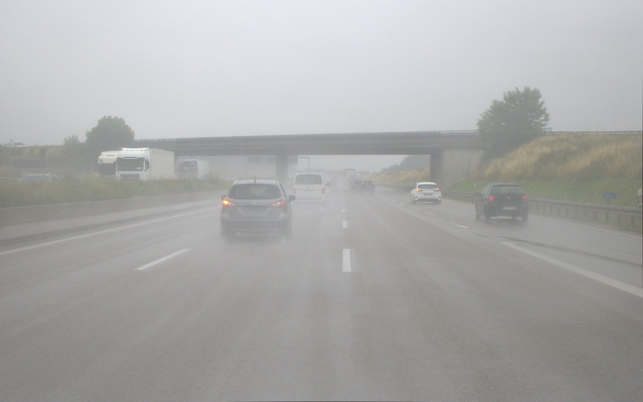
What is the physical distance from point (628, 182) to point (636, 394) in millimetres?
52877

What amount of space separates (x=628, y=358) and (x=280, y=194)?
17614 millimetres

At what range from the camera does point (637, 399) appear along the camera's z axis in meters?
7.98

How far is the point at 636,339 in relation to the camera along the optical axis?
10975 mm

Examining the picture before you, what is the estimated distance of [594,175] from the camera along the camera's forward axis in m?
68.8

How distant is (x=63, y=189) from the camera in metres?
34.5

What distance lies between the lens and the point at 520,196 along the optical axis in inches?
1666

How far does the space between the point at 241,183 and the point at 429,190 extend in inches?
1862

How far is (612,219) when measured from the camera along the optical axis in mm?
45760

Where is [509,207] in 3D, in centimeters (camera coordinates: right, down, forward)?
(702, 39, 4227)

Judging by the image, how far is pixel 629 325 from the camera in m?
12.1

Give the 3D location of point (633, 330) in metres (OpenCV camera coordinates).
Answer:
(3.15, 1.33, 11.48)

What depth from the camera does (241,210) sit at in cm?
2694

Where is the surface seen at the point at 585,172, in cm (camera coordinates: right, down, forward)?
(1709, -159, 7357)

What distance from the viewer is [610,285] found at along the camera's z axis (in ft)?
53.8
